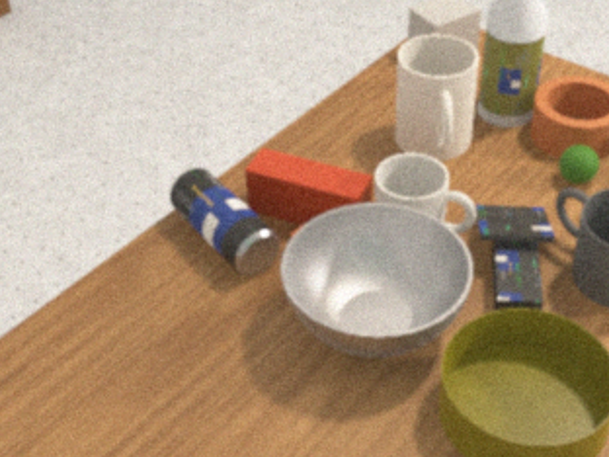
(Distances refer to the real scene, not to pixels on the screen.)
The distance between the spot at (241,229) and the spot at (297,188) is 0.083 meters.
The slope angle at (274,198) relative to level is 90°.
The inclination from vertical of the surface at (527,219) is 67°.
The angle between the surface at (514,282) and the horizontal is 0°.
